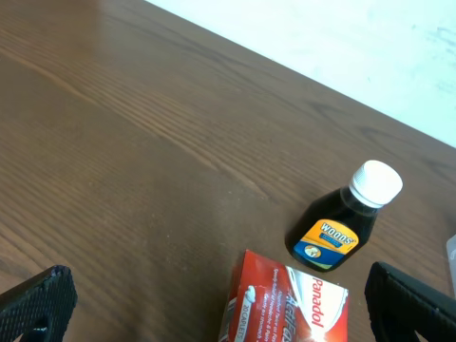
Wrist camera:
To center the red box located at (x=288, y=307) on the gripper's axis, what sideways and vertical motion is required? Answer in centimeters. 5.3 centimeters right / 10.7 centimeters down
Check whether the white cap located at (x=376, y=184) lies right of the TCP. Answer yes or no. Yes
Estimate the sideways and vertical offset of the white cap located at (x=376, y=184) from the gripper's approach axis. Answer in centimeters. 11.4 centimeters right / 3.0 centimeters down
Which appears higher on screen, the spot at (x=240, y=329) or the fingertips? The fingertips
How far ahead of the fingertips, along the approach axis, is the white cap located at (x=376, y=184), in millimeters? 117 millimeters
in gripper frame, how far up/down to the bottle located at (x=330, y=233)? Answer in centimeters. 8.1 centimeters down
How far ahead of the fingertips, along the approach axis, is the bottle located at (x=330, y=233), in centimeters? 13.0 centimeters
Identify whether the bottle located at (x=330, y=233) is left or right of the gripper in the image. Right
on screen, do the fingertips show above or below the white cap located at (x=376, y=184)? Below
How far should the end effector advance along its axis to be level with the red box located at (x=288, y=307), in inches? 3.1 inches
